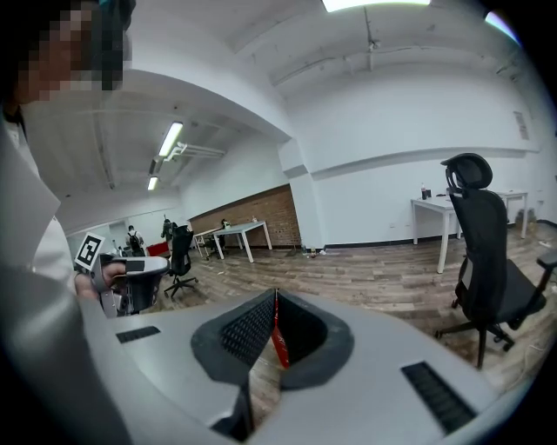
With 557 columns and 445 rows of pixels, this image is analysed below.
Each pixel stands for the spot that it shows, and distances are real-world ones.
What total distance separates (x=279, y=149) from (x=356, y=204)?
5.405ft

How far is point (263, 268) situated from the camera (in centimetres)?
223.0

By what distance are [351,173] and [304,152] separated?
886mm

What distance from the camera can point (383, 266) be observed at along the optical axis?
140.6 centimetres

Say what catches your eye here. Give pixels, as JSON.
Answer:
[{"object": "box", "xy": [277, 338]}]

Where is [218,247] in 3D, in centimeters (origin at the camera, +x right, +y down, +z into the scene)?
(-150.4, 55.9, 312.8)

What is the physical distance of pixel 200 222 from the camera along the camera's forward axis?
4708 millimetres

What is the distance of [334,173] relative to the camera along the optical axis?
2.093 m

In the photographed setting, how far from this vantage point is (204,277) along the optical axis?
2.292 meters

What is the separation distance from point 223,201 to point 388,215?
12.745 ft

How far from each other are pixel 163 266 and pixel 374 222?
253.9 cm

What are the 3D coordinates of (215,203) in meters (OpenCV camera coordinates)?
(-1.926, -0.664, 3.820)

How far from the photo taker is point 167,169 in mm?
3366

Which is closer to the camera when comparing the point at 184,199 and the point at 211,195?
the point at 211,195

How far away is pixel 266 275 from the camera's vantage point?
198.0 cm

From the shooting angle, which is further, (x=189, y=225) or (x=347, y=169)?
(x=189, y=225)

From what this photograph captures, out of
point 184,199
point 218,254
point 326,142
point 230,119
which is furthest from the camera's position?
point 184,199

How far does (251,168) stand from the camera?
2844 mm
